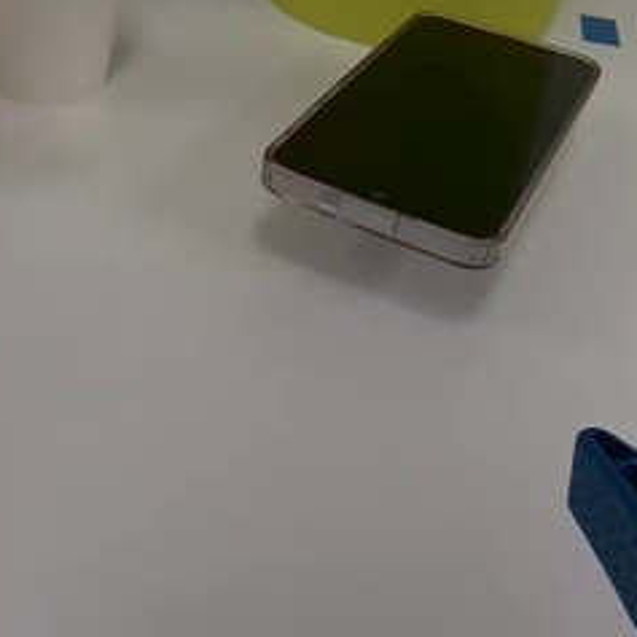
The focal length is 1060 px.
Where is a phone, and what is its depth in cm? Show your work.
Position in the image: (442, 138)
Endpoints: (331, 88), (545, 170)
Size in pixels = √((545 - 331)² + (170 - 88)²) = 229 px
Physical size ≈ 7.9 cm
Depth = focal length × physical size / size in pixels = 1060 × 7.9 / 229 = 36.6 cm
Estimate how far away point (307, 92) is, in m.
0.466
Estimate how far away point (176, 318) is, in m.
0.326
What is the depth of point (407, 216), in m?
0.315
